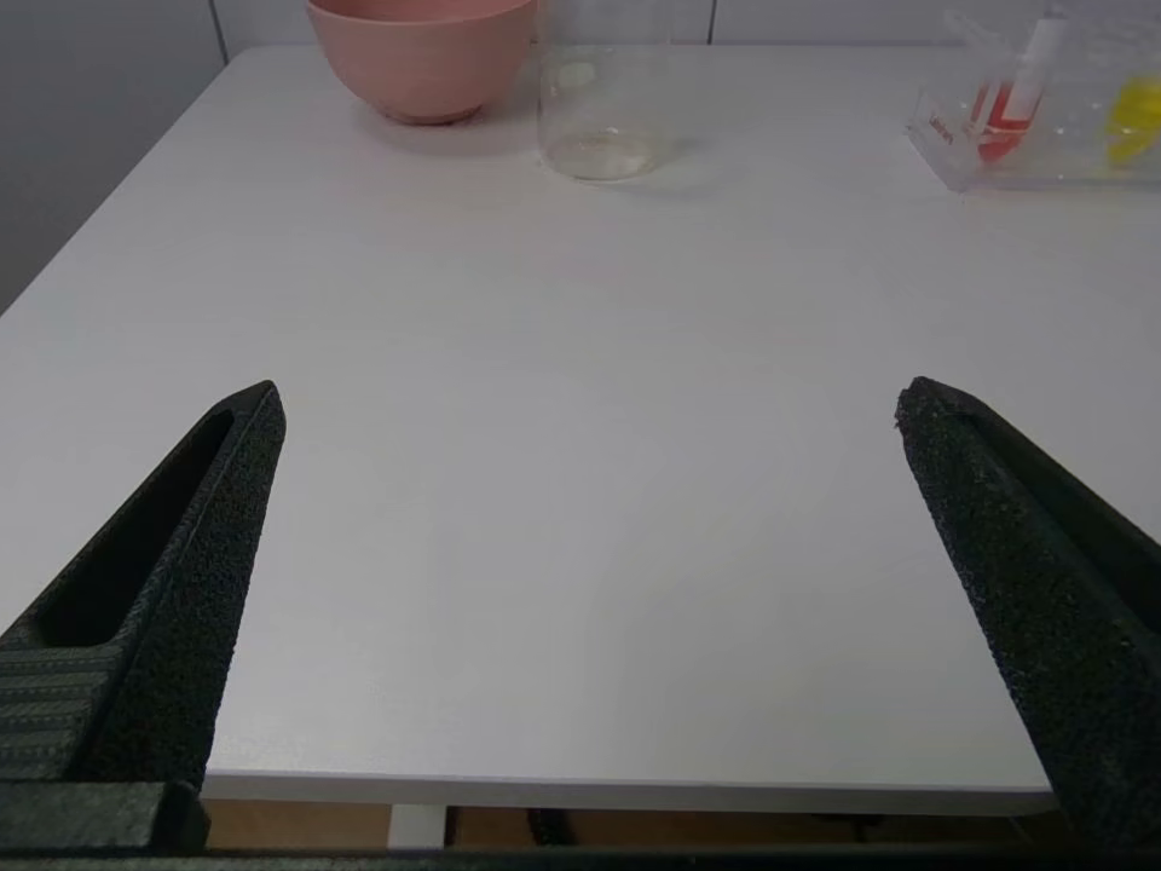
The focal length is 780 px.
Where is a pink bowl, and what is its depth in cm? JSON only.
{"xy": [425, 56], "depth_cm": 45.9}
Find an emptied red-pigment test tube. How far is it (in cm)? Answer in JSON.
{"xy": [1005, 107], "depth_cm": 42.4}
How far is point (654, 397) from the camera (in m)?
0.321
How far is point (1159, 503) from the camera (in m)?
0.278
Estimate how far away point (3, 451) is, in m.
0.305
